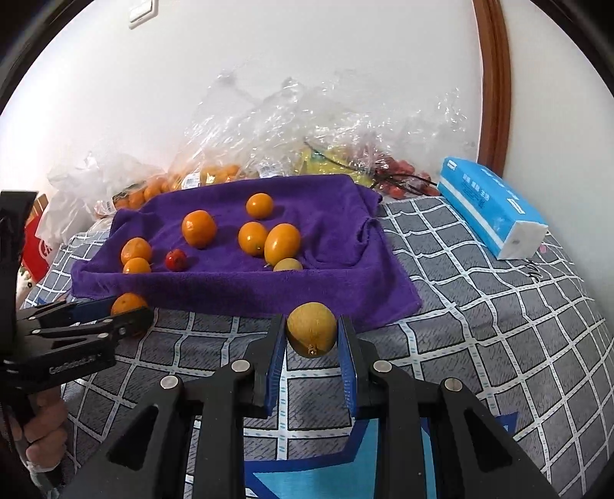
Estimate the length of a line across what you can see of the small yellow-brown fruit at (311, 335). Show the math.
Physical span ≈ 2.7 cm
Edges: (311, 302), (311, 357)
Apparent span = 357 - 302 = 55 px
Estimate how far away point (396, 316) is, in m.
0.16
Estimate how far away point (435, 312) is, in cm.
15.9
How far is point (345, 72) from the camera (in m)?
0.24
